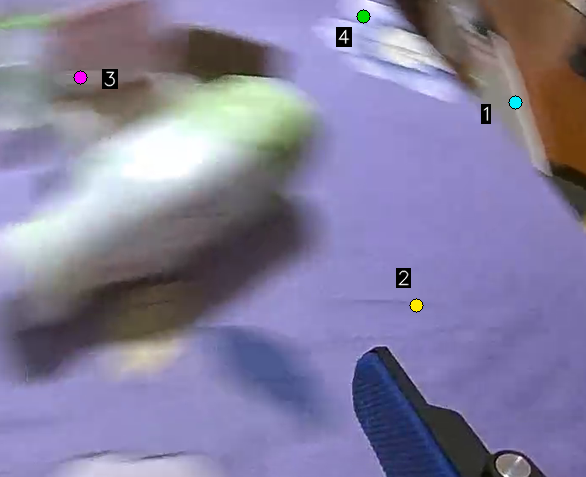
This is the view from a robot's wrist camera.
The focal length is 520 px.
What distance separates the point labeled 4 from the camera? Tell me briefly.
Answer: Around 0.422 m.
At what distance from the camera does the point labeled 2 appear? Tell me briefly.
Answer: Estimated at 0.238 m.
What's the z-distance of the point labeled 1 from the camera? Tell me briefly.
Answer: The depth is 0.897 m.
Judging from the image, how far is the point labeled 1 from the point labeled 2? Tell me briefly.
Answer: About 0.802 m.
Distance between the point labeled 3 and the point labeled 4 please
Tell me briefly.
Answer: It's about 0.294 m.
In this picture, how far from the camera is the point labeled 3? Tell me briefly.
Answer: Looks like 0.203 m.
